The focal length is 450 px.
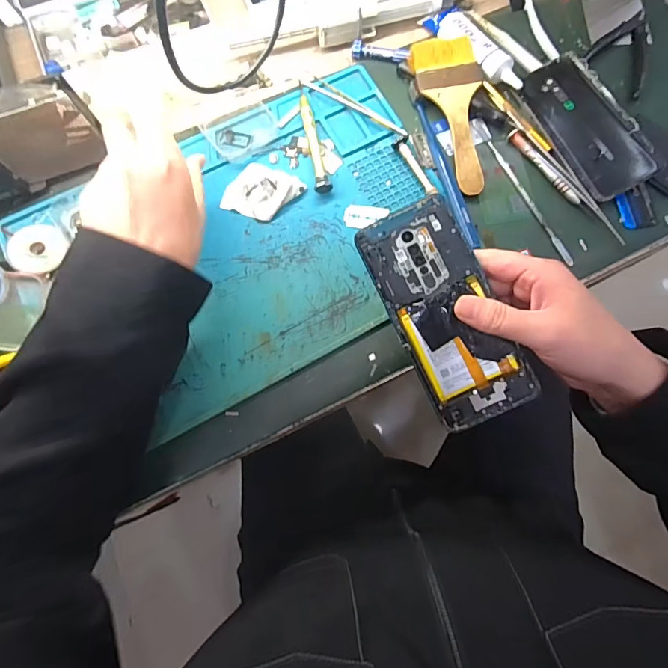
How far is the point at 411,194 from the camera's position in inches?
16.13

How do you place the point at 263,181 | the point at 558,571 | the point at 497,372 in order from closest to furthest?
the point at 497,372, the point at 558,571, the point at 263,181

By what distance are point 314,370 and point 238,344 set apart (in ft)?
0.222

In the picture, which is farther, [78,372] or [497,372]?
[497,372]

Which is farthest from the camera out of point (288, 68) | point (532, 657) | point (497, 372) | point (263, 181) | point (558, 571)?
point (288, 68)

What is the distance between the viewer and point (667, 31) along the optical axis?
0.420 metres

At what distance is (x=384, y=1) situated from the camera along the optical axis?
1.322ft

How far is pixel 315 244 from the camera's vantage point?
0.407 m

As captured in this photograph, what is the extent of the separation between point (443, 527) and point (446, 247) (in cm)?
22.3

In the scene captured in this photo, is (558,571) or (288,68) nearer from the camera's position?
(558,571)

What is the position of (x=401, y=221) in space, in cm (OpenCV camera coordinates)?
(4.9, -8.2, 31.4)

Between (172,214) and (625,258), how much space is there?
0.387m

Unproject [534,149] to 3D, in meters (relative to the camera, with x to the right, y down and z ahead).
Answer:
(0.195, -0.179, 0.403)

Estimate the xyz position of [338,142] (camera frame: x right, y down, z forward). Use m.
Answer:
(0.005, -0.189, 0.421)

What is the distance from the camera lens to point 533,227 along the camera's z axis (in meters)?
0.399

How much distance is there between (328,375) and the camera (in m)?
0.388

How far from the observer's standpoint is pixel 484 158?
16.22 inches

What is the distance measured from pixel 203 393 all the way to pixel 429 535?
21.1 centimetres

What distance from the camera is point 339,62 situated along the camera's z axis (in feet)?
1.443

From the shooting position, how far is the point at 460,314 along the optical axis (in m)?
0.303

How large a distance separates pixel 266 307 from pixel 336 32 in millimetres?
285

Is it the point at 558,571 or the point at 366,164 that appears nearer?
the point at 558,571

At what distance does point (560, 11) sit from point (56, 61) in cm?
53.8
